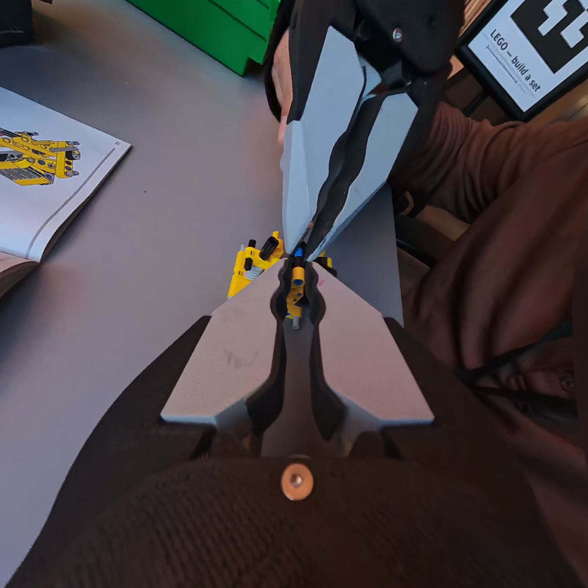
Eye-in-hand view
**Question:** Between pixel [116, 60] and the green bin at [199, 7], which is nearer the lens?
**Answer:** pixel [116, 60]

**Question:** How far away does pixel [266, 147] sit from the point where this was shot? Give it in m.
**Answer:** 0.300 metres

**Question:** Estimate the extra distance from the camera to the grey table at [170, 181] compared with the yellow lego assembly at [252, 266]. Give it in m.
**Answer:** 0.049 metres

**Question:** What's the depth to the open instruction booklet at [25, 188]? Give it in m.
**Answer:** 0.159 metres

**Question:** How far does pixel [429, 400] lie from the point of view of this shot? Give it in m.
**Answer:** 0.068 metres

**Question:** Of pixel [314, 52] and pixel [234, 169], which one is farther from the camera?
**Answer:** pixel [234, 169]

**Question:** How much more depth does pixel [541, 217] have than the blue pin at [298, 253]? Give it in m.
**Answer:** 0.104 metres

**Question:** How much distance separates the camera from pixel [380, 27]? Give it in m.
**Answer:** 0.124 metres

